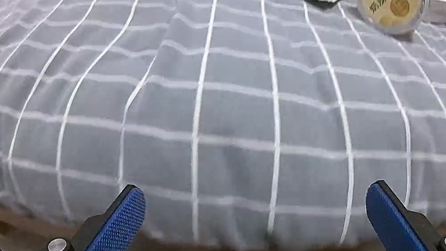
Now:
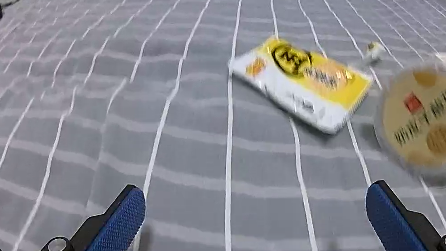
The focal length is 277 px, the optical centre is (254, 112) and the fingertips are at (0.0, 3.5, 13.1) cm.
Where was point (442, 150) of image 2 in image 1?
[401, 13]
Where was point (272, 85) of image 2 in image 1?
out of view
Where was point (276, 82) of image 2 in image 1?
out of view
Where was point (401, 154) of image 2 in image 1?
[375, 20]
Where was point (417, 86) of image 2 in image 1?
out of view
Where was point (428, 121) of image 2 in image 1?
out of view
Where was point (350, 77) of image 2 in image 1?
out of view
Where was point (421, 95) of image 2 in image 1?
out of view
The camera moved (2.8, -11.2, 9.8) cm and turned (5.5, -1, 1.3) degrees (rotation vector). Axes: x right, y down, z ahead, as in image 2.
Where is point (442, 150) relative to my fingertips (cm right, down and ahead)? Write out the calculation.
Match in image 1: (401, 13)
Lens distortion: too large to triangulate
Depth by eye ≈ 16.1 cm
Right of the camera ≈ 13.3 cm
Down from the camera ≈ 2.7 cm
Offset = (right, down, depth) - fingertips = (13.3, 2.7, 16.1) - (0.0, 3.5, 13.1) = (13.3, -0.8, 3.0) cm
Between the fingers? no
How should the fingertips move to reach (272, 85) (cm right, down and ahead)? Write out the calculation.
Match in image 1: out of view, so can't triangulate
Depth by eye ≈ 23.2 cm
Right of the camera = (x - centre x) × depth / focal length = (272 - 254) × 23.2 / 277 = 1.5 cm
Down from the camera = (y - centre y) × depth / focal length = (85 - 112) × 23.2 / 277 = -2.3 cm
Offset = (right, down, depth) - fingertips = (1.5, -2.3, 23.2) - (0.0, 3.5, 13.1) = (1.5, -5.8, 10.1) cm
Between the fingers? no
